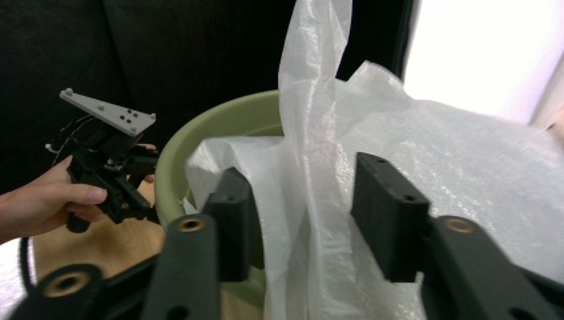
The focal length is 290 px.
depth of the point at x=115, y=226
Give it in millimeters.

392 mm

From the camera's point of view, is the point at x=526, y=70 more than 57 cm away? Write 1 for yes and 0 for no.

1

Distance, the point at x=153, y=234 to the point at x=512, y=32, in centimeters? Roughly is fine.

172 cm

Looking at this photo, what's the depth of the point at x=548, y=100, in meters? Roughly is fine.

1.50 m

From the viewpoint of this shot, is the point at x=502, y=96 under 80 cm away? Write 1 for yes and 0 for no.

0

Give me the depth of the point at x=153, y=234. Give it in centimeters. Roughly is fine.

38 cm

